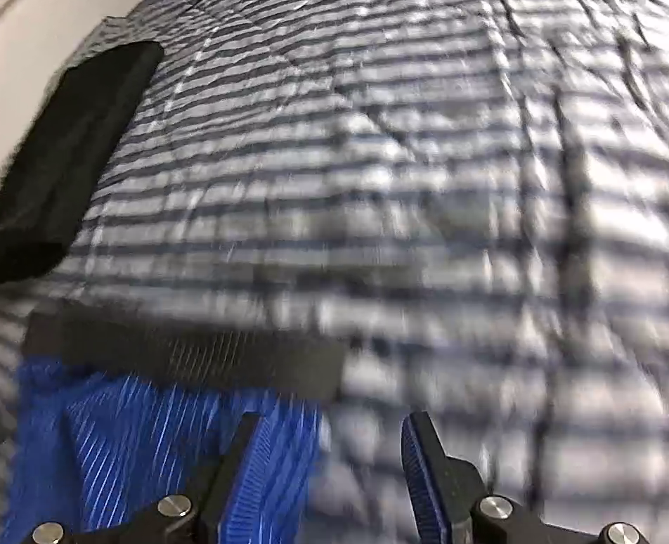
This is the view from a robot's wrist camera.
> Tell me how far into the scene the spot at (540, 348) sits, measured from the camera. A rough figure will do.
178 millimeters.
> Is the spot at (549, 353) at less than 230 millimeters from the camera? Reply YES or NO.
YES.
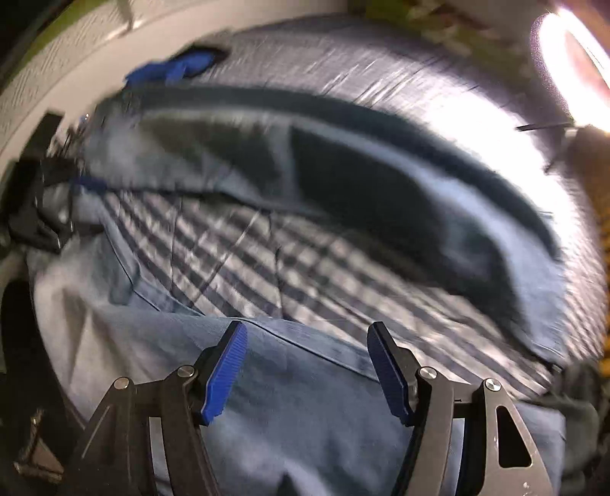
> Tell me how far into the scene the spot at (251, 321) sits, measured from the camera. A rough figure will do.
179 millimeters.
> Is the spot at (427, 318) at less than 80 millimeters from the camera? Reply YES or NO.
NO.
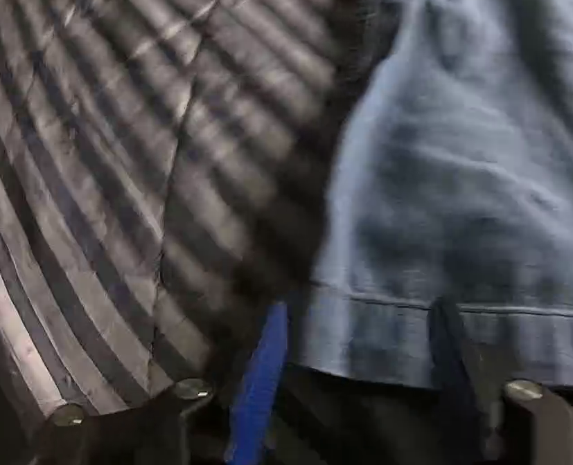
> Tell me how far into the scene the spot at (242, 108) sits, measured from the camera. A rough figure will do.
173 millimeters.
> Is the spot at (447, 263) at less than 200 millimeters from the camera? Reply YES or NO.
YES.
